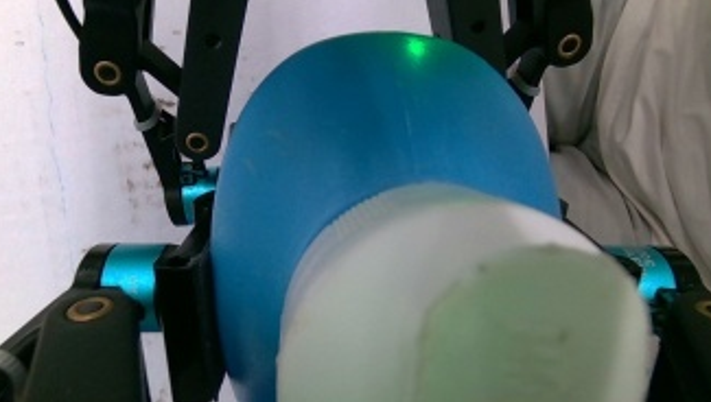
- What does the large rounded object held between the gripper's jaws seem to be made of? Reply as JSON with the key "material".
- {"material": "plastic"}
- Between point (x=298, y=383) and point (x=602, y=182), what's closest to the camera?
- Point (x=298, y=383)
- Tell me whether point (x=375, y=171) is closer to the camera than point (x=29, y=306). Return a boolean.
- True
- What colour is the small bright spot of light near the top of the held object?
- Bright green
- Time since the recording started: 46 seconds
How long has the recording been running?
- 46 seconds
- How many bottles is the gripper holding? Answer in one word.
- One
